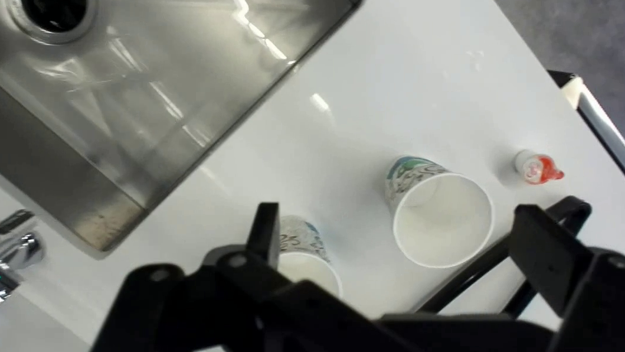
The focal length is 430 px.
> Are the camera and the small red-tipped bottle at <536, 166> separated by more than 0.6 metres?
no
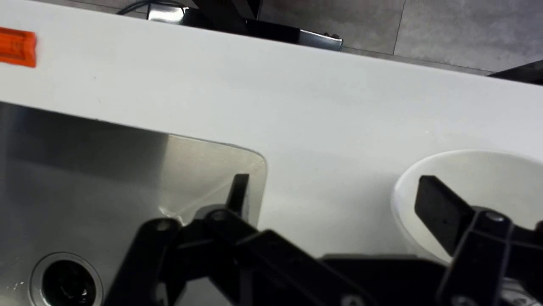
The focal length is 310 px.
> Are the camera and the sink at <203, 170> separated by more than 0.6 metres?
no
